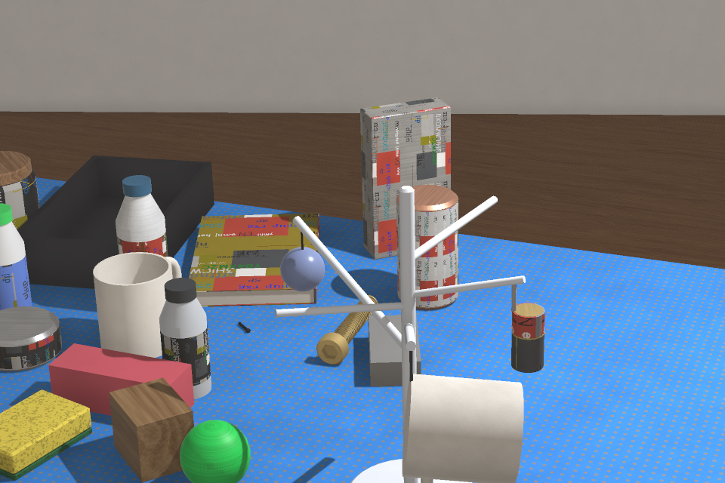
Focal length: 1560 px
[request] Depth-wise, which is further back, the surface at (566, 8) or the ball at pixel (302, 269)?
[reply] surface at (566, 8)
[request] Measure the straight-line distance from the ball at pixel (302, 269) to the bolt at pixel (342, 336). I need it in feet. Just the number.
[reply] 0.7
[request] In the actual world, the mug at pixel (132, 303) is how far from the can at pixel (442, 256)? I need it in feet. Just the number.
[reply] 1.1
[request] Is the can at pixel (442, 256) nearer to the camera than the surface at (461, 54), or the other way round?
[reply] can at pixel (442, 256)
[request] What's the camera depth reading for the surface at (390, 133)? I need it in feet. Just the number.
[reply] 5.7
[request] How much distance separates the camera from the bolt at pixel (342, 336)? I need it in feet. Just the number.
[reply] 5.1
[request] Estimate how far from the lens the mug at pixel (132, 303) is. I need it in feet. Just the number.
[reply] 5.1
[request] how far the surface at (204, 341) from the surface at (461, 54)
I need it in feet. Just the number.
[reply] 9.9
